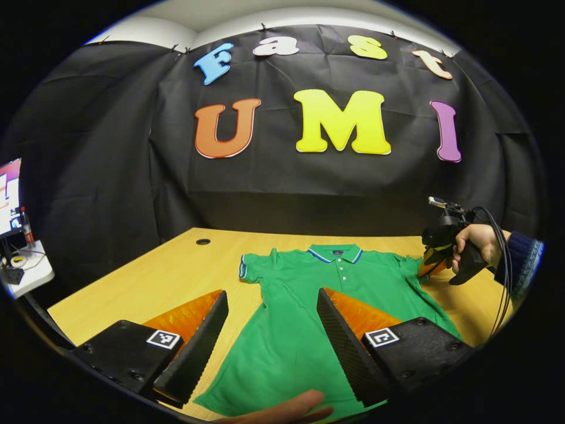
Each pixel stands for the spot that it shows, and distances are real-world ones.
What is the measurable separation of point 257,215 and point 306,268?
1.082 feet

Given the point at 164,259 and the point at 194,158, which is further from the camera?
the point at 194,158

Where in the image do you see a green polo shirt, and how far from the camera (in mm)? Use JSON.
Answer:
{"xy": [301, 306], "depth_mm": 299}

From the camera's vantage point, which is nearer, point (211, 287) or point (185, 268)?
point (211, 287)

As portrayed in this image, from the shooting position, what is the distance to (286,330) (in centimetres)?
24.3

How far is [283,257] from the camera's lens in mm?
502

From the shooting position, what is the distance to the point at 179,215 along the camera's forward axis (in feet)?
2.512

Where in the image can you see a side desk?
(33,271)

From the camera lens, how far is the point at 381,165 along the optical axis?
568 mm

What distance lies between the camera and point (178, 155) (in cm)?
68.8

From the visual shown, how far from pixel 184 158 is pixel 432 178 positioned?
1.003 m

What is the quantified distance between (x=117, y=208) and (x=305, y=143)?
80.6 centimetres

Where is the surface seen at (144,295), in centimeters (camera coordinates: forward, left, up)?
(28.8, 29.9, -20.6)

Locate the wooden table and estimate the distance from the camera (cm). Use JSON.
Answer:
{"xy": [165, 277], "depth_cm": 37.4}

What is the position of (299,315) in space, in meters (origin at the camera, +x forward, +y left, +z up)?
(0.275, -0.031, -0.200)

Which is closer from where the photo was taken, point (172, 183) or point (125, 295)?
point (125, 295)

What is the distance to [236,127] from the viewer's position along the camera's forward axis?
64.7 cm

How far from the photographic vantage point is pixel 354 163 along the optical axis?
0.587 metres

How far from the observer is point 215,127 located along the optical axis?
659mm

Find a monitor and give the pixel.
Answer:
[5,194]

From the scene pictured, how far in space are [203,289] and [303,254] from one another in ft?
0.960
